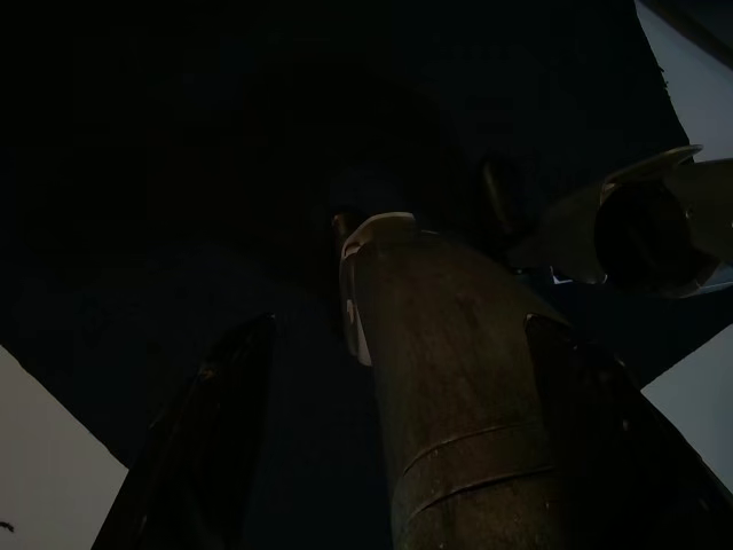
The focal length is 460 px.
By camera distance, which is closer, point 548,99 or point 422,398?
point 422,398

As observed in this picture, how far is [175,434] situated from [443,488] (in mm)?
64

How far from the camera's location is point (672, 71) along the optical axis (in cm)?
67.9

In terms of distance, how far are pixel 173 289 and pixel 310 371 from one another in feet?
0.692

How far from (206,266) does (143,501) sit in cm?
55.3

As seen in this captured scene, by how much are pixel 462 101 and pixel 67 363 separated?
61.2 centimetres

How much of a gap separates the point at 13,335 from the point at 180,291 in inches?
7.85

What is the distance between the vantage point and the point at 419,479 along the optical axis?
11.0 cm

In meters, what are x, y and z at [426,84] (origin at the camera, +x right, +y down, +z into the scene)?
(0.079, -0.253, 0.603)

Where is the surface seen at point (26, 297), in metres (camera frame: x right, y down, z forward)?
(-0.408, 0.026, 0.543)

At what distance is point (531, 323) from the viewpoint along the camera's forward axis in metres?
0.103

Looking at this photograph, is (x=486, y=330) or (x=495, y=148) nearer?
(x=486, y=330)

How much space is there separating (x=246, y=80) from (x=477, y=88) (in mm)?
301

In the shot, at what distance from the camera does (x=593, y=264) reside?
1.226 ft

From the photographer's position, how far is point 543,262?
1.592 ft

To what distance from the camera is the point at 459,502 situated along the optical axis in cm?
10.1

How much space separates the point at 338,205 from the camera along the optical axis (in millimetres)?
608

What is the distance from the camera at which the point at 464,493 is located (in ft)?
0.335

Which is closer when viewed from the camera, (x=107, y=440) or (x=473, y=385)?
(x=473, y=385)

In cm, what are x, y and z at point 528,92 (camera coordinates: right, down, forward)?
(22.4, -25.4, 63.1)

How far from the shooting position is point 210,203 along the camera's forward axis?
573 mm
